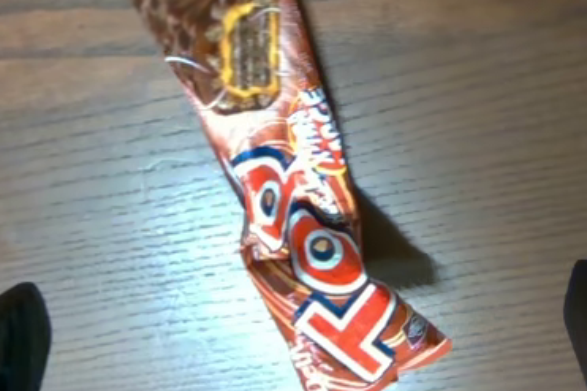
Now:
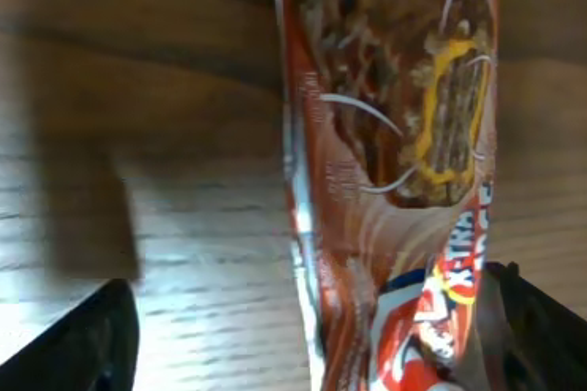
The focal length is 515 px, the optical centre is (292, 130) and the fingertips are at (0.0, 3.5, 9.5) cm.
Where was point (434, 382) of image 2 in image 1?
[315, 228]
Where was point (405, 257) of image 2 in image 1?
[236, 147]
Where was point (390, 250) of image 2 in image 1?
[226, 143]
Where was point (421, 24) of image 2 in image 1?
[205, 3]
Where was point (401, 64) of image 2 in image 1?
[196, 30]
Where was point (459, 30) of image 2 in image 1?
out of view
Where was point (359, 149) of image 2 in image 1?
[190, 85]
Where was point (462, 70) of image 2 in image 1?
[249, 22]
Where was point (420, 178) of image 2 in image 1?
[230, 95]
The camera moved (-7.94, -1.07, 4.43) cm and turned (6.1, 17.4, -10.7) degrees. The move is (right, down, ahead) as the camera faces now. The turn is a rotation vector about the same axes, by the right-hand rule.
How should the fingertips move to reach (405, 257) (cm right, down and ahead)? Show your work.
In image 1: (236, 147)
Lens distortion: small
With the camera's turn undone = (236, 147) rotated by (-6.1, -17.4, 10.7) degrees = (59, 179)
Disparity in x = 59 - 405 = -346 px
Pixels from centre = 59 - 292 = -233 px
Depth = (focal length × move right - pixels from centre × move ahead) / disparity = (515 × (-7.94) - (-233) × 4.43) / (-346) = (-4089.1 - (-1032.19)) / (-346) = -3056.91 / (-346) = 8.8 cm
Right of the camera = (x - centre x) × depth / focal length = (405 - 292) × 8.8 / 515 = 1.9 cm
Down from the camera = (y - centre y) × depth / focal length = (257 - 130) × 8.8 / 515 = 2.2 cm
From the fingertips = (right, down, depth) - fingertips = (1.9, 2.2, 8.8) - (0.0, 3.5, 9.5) = (1.9, -1.3, -0.7) cm
Between the fingers? maybe
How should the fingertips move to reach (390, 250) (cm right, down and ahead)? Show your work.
In image 1: (226, 143)
Lens distortion: small
With the camera's turn undone = (226, 143) rotated by (-6.1, -17.4, 10.7) degrees = (48, 173)
Disparity in x = 48 - 390 = -342 px
Pixels from centre = 48 - 292 = -244 px
Depth = (focal length × move right - pixels from centre × move ahead) / disparity = (515 × (-7.94) - (-244) × 4.43) / (-342) = (-4089.1 - (-1080.92)) / (-342) = -3008.18 / (-342) = 8.8 cm
Right of the camera = (x - centre x) × depth / focal length = (390 - 292) × 8.8 / 515 = 1.7 cm
Down from the camera = (y - centre y) × depth / focal length = (250 - 130) × 8.8 / 515 = 2.1 cm
From the fingertips = (right, down, depth) - fingertips = (1.7, 2.1, 8.8) - (0.0, 3.5, 9.5) = (1.7, -1.4, -0.7) cm
Between the fingers? maybe
